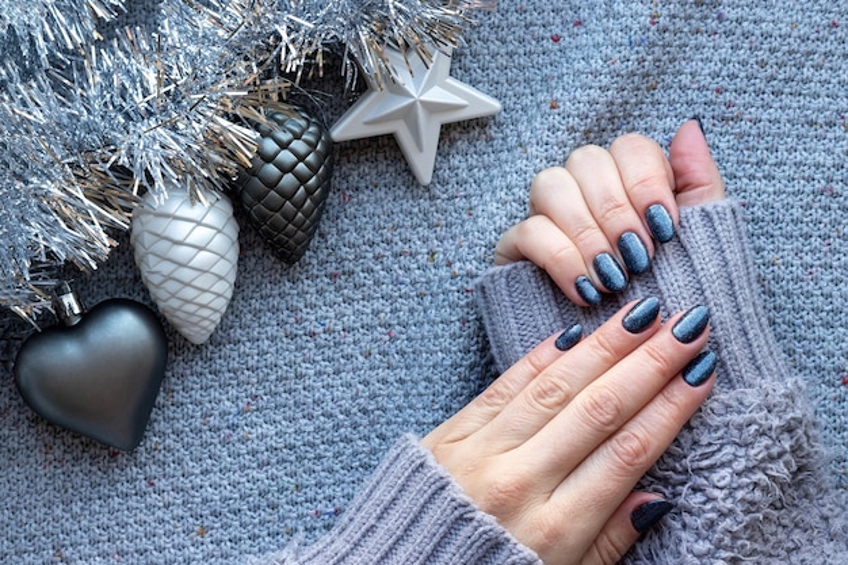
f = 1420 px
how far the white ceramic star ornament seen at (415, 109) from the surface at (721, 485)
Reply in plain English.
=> About 19.1 cm.
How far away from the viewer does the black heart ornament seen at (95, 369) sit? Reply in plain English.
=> About 56.1 cm from the camera.
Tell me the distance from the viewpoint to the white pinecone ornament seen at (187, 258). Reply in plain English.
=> 55.4 cm.
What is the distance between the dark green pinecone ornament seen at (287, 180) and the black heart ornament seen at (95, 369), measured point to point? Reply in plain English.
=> 10.7 cm
